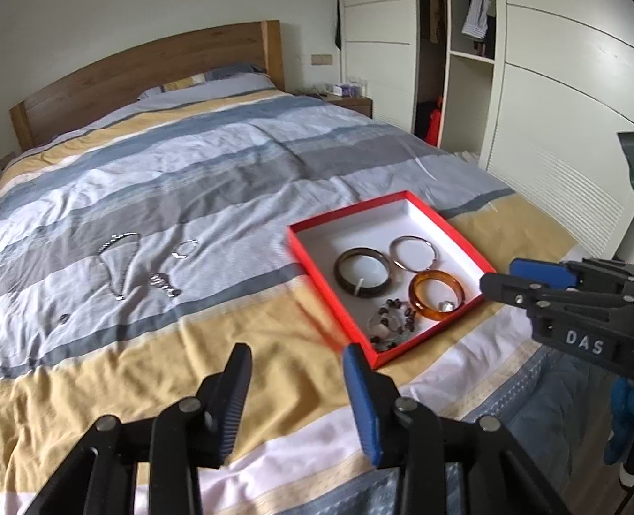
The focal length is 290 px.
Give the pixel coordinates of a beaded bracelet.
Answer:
(391, 323)

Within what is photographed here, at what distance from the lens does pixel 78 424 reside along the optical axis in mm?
182

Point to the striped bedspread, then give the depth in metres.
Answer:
(162, 185), 0.573 metres

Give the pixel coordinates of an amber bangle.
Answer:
(437,289)

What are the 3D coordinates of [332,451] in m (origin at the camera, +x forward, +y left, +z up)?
(0.198, -0.015, -0.158)

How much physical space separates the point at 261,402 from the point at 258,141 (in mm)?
661

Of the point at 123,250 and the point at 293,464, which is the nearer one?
the point at 293,464

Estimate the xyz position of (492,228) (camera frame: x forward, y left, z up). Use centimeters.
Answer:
(42.6, -29.9, 5.4)

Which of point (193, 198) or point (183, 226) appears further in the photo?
point (193, 198)

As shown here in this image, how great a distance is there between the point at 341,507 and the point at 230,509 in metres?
0.088

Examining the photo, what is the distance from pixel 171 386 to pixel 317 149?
594mm

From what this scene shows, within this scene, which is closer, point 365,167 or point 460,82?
point 365,167

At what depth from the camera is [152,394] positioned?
0.233 meters

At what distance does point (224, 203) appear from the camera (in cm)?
48.6

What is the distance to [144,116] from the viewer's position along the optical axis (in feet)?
3.684

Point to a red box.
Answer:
(302, 248)

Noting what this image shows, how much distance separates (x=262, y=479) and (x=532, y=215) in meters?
0.619

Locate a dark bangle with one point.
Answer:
[363, 265]

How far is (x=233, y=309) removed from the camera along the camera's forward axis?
1.043ft

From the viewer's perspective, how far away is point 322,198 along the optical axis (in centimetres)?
48.1

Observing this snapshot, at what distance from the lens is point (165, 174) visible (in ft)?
2.025

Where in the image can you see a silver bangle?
(413, 253)

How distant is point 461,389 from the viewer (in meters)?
0.235
